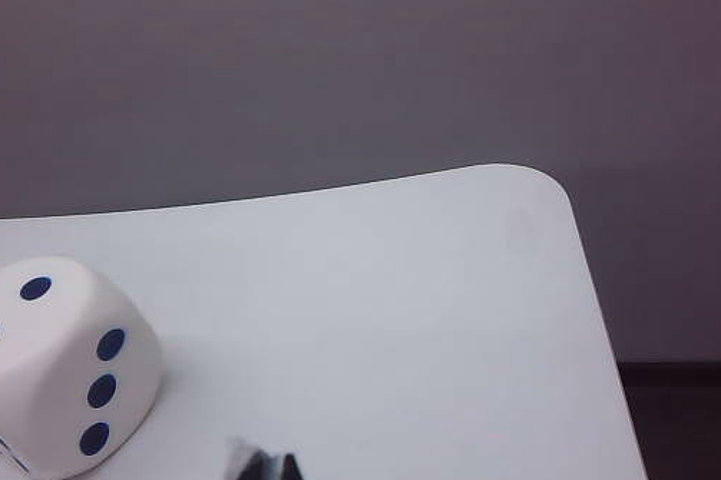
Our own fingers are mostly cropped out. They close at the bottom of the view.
State whether the dice located at x=43, y=364 appears left or right of the gripper.
=> Left
How deep is the dice located at x=43, y=364 relative to the fingertips, in the gripper's pointing direction?
=> ~14.6cm
